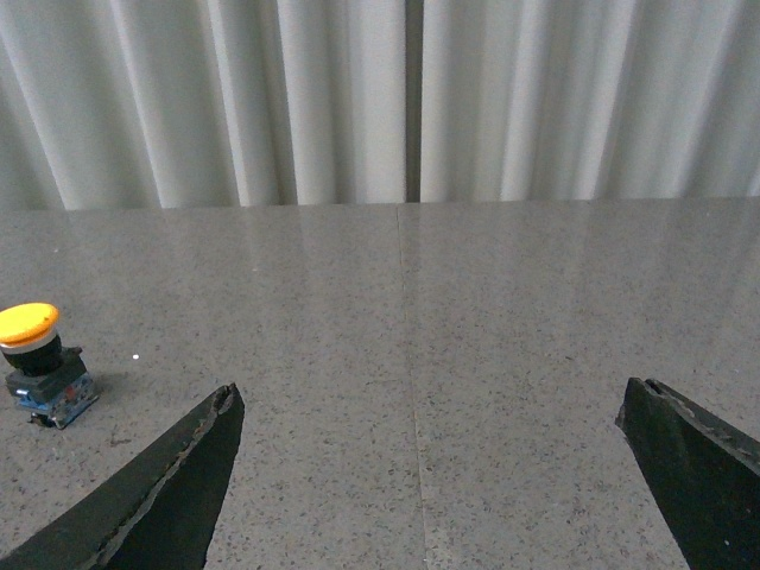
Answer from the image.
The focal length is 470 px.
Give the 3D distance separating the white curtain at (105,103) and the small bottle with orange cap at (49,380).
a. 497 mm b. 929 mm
a.
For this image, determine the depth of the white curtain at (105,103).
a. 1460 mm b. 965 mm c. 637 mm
c.
